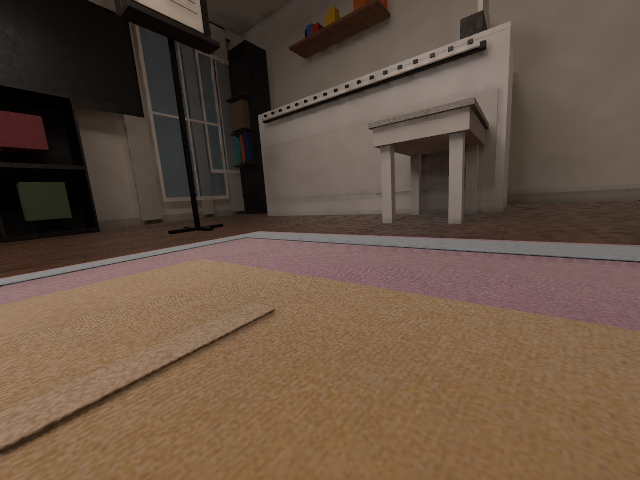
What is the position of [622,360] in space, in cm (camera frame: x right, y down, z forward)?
(25.5, 10.1, 22.0)

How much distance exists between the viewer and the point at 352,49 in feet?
9.816

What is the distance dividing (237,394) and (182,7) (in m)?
2.409

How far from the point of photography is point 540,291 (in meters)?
0.392

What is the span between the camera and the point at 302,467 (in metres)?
0.150

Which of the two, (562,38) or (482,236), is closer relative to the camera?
(482,236)

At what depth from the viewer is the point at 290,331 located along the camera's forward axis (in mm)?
306

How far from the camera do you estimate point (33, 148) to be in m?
2.069

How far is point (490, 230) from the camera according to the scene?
3.478ft

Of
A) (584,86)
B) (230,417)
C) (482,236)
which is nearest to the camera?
(230,417)

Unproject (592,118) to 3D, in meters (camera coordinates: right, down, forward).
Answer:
(2.057, -0.917, 1.971)

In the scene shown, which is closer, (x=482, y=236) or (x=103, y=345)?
(x=103, y=345)

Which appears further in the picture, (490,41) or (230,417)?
(490,41)

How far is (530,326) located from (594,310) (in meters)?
0.122

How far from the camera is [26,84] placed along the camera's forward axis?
89.08 inches

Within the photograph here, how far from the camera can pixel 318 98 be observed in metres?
2.345

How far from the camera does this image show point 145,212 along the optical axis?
119.77 inches

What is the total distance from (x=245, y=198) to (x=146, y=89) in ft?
5.610

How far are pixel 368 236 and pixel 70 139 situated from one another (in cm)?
304.6

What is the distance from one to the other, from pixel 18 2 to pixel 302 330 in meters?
3.805

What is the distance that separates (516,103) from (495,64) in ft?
2.719

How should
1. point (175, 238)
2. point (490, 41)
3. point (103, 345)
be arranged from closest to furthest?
point (103, 345) → point (175, 238) → point (490, 41)

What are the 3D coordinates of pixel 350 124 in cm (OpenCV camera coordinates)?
(26.6, -100.8, 227.8)
